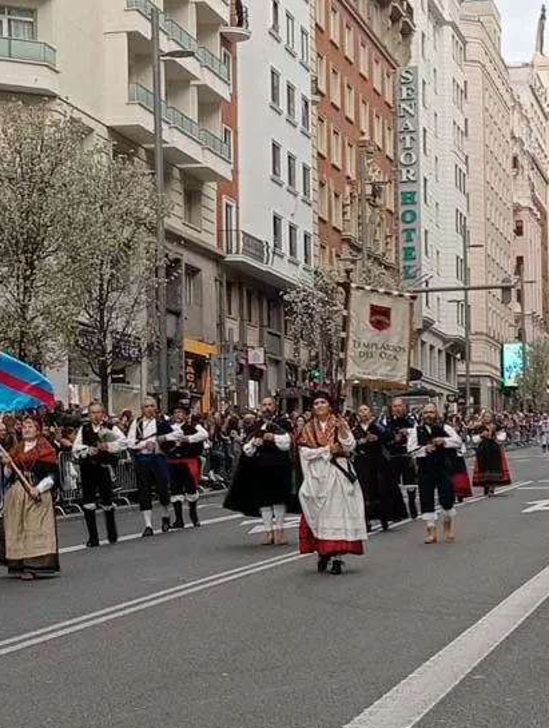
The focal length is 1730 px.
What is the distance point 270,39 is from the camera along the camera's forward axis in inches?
2141

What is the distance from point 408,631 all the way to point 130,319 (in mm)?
22755

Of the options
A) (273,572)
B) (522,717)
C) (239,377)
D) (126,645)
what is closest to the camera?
(522,717)

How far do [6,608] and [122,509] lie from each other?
1532 cm

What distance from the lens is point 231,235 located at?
163ft

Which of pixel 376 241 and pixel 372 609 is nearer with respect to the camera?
pixel 372 609

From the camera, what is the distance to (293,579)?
15471mm

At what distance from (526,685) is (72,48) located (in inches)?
1235

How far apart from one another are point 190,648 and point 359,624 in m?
1.67

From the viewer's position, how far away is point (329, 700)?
860 cm

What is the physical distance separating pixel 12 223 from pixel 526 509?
10373 mm

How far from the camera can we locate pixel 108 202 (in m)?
32.0

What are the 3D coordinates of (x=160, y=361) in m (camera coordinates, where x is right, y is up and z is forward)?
(-2.25, 0.05, 34.30)

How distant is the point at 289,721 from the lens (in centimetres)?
801

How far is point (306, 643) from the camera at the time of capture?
10.9 meters

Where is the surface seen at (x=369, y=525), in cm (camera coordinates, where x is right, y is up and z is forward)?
(132, -226, 2403)

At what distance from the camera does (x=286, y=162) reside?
186ft

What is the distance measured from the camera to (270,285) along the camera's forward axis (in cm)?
5428

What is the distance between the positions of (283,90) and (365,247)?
7577mm

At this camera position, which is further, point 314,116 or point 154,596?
point 314,116

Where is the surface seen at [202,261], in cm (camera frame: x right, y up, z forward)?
(-196, 279, 4700)

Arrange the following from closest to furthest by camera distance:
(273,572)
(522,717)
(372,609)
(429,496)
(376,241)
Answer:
(522,717) → (372,609) → (273,572) → (429,496) → (376,241)

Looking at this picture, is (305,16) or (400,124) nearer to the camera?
(305,16)
